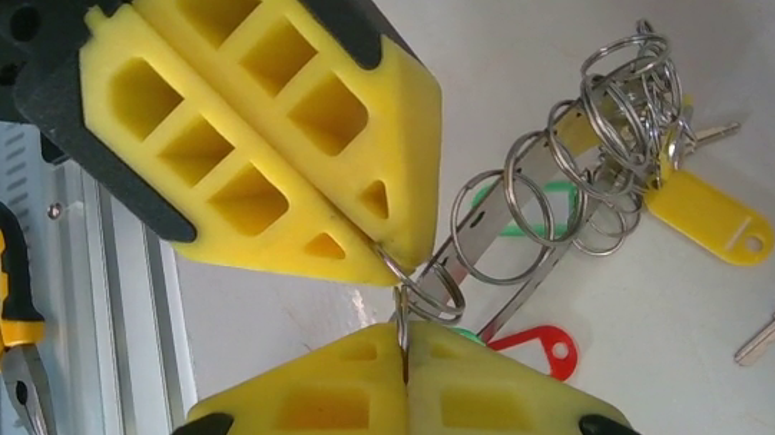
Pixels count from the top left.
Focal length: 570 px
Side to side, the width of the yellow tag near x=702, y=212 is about 21 mm.
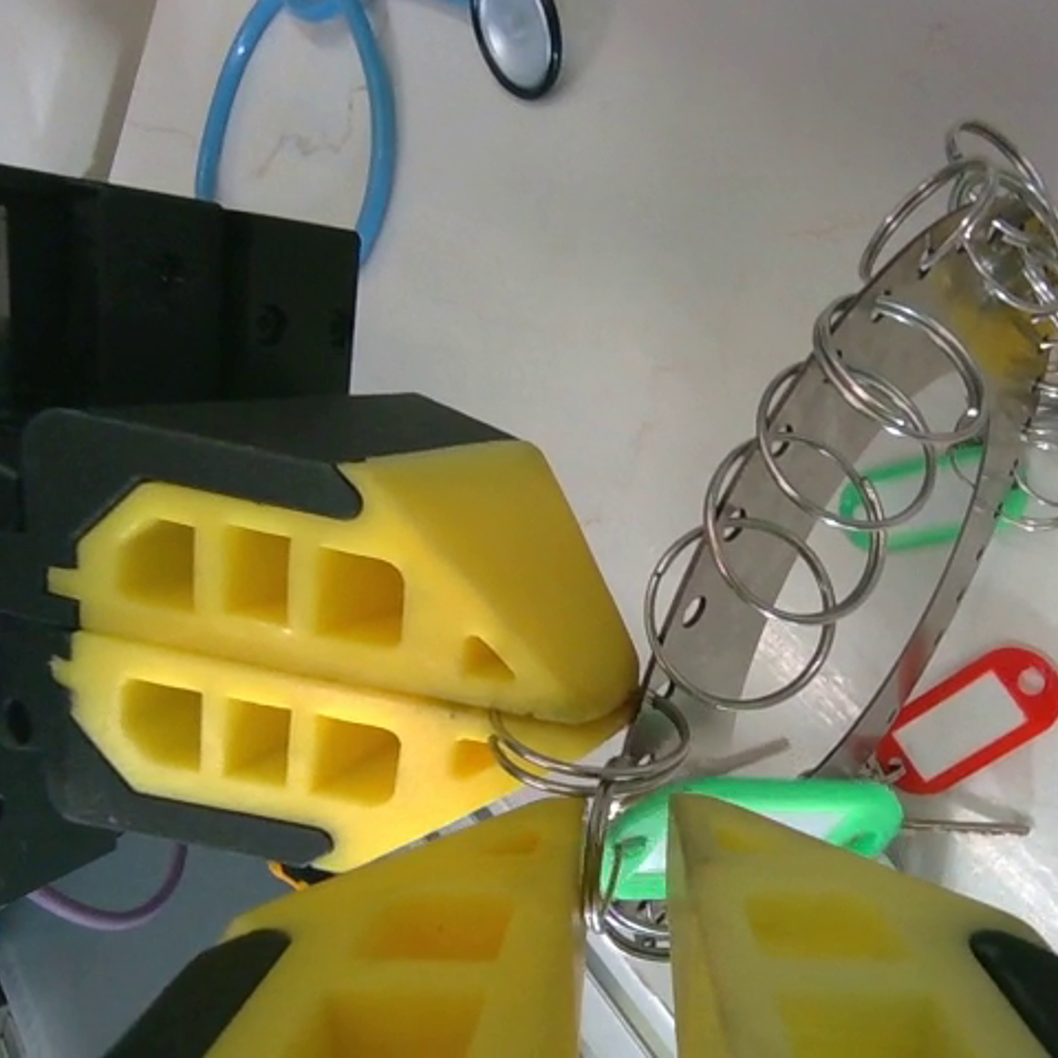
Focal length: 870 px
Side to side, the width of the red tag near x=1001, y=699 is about 23 mm.
